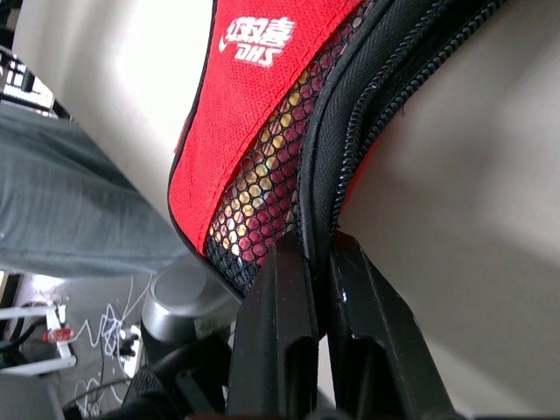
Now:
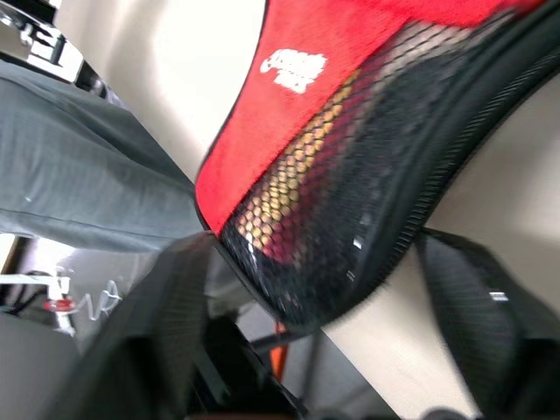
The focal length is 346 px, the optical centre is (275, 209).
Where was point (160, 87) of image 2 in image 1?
[115, 104]
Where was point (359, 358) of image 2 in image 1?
hidden
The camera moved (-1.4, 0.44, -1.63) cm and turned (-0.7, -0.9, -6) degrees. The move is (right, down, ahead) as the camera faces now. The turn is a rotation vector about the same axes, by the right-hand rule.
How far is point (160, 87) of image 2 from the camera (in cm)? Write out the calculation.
Same point in image 1: (115, 104)
Lens distortion: small
Corrected for the turn = (115, 104) rotated by (0.7, 0.9, 6) degrees = (133, 84)
Shift in x = 133 - 160 = -27 px
Pixels from centre = 133 - 275 = -142 px
Depth = (focal length × move right - pixels from centre × move ahead) / shift = (346 × (-1.4) - (-142) × (-1.63)) / (-27) = (-484.4 - 231.46) / (-27) = -715.86 / (-27) = 26.5 cm
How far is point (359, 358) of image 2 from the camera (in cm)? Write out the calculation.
Same point in image 1: hidden, so can't triangulate
Depth by eye ≈ 12.5 cm
